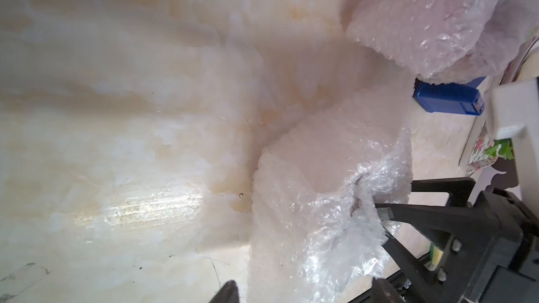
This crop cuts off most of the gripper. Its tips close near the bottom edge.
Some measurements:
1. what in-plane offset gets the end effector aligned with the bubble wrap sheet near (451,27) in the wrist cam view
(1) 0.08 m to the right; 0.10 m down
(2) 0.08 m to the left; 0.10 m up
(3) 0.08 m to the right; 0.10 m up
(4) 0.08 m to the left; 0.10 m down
(3) 0.08 m to the right; 0.10 m up
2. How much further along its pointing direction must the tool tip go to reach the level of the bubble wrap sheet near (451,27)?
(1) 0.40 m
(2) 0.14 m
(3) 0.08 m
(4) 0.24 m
(3) 0.08 m
